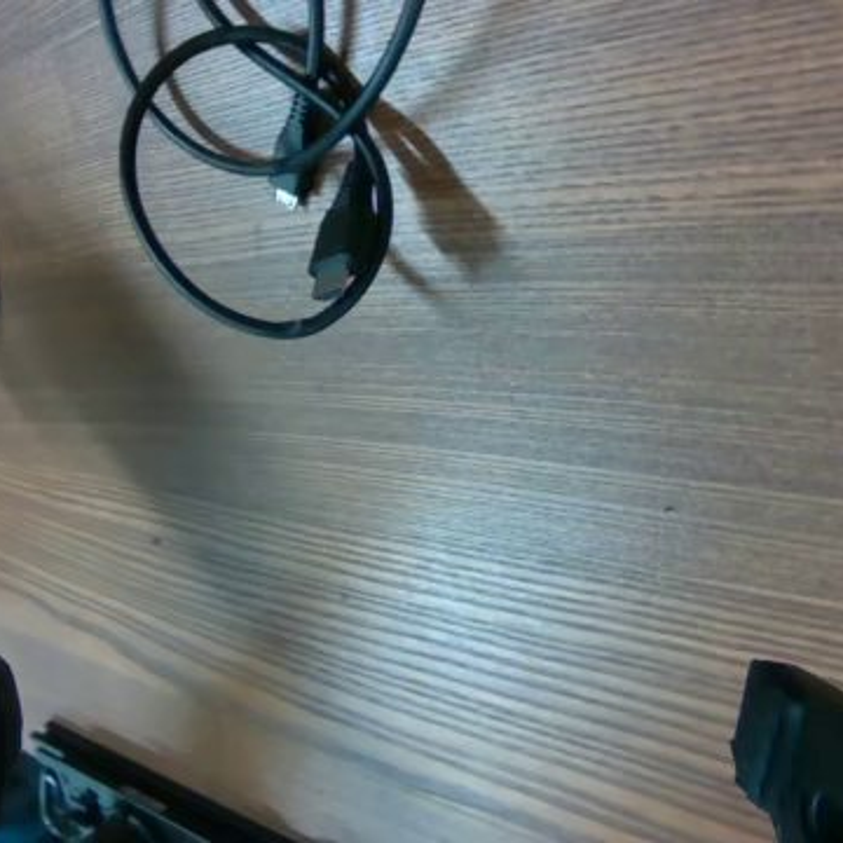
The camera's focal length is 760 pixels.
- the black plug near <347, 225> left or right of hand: left
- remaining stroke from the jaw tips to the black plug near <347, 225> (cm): 17
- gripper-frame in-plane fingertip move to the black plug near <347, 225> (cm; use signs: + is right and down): [-1, -3]
